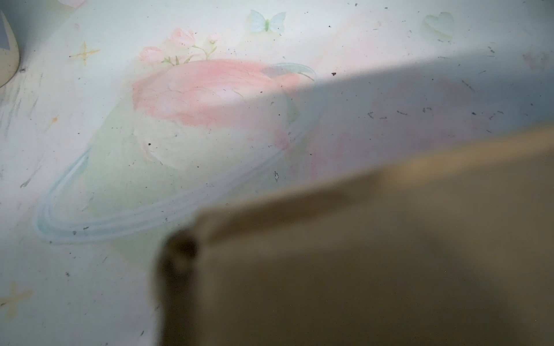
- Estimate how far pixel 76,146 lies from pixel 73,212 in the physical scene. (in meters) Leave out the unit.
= 0.059
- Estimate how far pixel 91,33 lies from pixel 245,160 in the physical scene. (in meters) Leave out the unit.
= 0.225
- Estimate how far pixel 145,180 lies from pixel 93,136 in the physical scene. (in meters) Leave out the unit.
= 0.069
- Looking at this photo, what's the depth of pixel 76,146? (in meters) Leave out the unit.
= 0.180
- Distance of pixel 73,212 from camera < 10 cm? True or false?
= false
